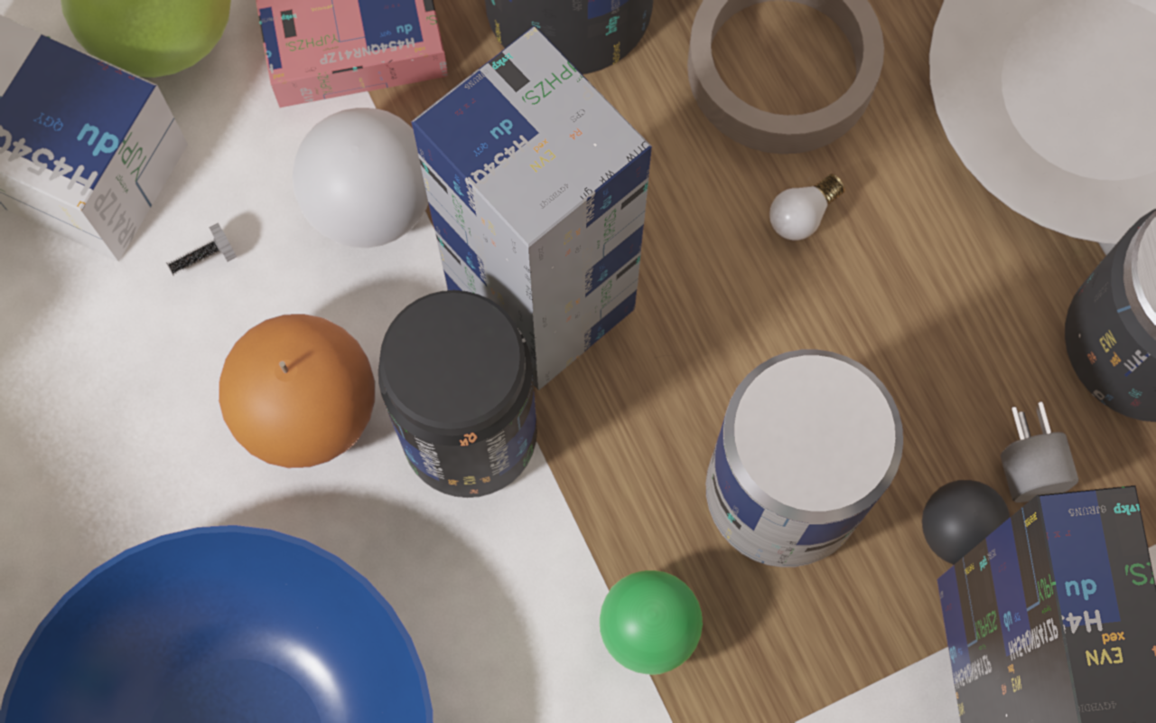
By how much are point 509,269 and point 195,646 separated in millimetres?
241

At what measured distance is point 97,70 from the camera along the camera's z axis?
799mm

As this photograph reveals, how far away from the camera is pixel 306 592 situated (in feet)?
2.535

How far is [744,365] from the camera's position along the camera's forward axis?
2.722 feet

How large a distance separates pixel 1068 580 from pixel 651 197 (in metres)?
0.319

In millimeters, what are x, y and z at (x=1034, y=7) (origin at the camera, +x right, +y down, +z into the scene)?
(233, -181, 880)

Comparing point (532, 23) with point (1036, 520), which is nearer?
point (1036, 520)

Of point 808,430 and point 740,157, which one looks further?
point 740,157

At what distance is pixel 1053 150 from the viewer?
858 millimetres

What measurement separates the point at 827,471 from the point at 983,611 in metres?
0.092

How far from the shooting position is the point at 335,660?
778 mm

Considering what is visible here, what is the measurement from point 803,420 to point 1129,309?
160 millimetres

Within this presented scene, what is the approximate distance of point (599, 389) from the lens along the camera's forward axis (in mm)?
826

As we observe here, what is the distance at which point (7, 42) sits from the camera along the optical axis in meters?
0.803

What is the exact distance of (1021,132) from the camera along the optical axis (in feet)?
2.825

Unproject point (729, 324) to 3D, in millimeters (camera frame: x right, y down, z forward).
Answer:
(73, -18, 836)

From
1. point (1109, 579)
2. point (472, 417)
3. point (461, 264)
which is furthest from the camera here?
point (461, 264)
